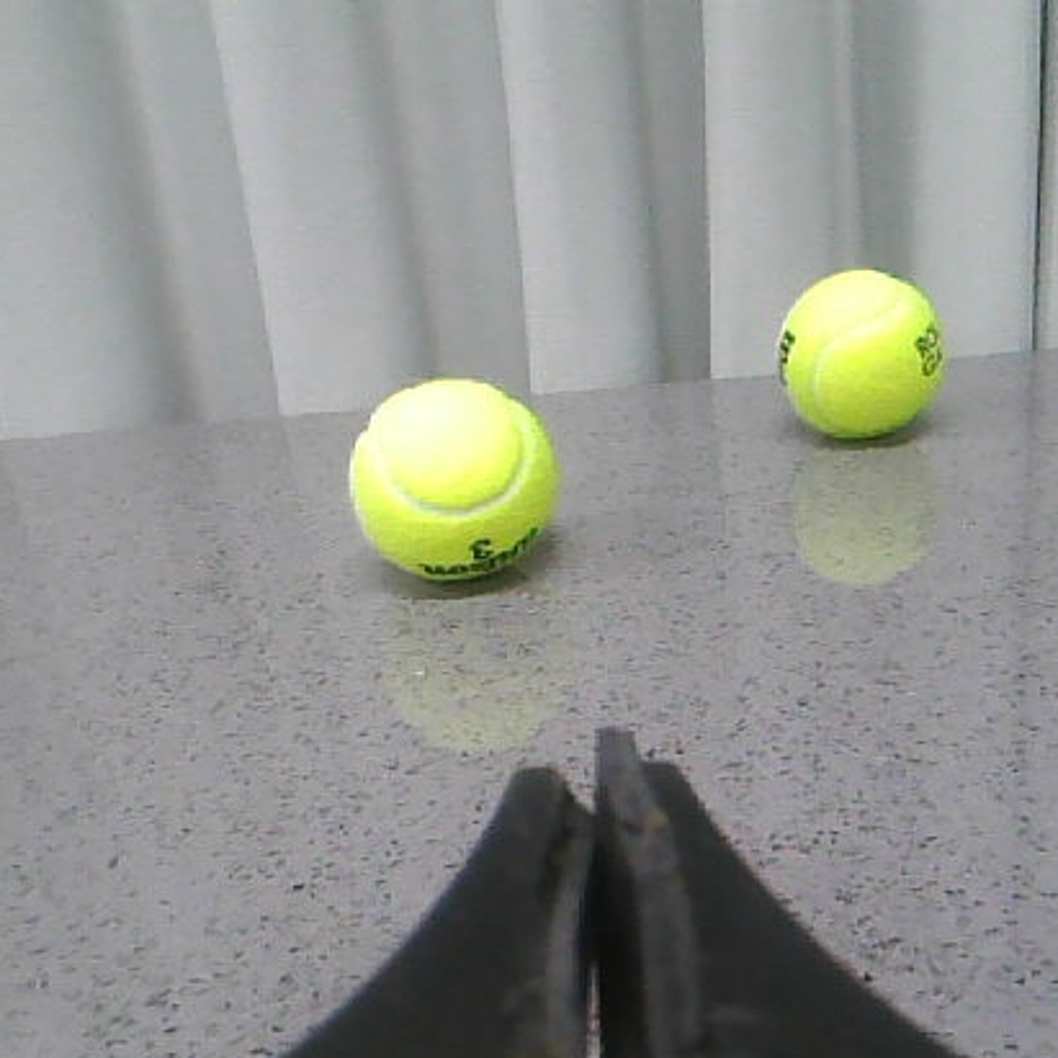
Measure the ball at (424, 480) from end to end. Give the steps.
Real size ≈ 6.9 cm
Endpoints: (351, 480), (557, 480)
Apparent size = 557 − 351 = 206 px
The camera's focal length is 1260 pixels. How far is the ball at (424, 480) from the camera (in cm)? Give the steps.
Depth = focal length × real size / apparent size = 1260 × 6.9 / 206 = 42.2 cm
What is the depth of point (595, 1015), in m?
0.12
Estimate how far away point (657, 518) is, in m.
0.48
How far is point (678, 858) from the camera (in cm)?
9.8
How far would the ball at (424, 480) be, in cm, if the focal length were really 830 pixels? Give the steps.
Depth = focal length × real size / apparent size = 830 × 6.9 / 206 = 27.8 cm
